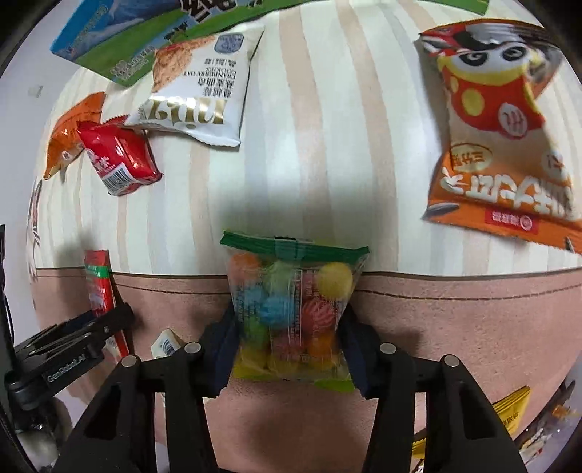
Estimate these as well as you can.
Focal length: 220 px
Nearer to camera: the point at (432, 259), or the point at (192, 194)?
point at (432, 259)

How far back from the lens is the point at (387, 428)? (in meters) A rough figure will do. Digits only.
0.04

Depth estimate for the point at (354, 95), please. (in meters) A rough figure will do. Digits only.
0.09

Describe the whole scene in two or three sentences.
Black gripper fingers reach in from the bottom of the view around a clear packet of colourful round pieces. The packet lies on a striped cloth in pale and brownish tones. Other wrapped snacks and small packets in red, orange, white and yellow are scattered around it.

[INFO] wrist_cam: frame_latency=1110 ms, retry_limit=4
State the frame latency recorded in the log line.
The frame latency is 1110 ms.

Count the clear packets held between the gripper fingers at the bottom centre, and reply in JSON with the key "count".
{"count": 1}

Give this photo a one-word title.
Snacks

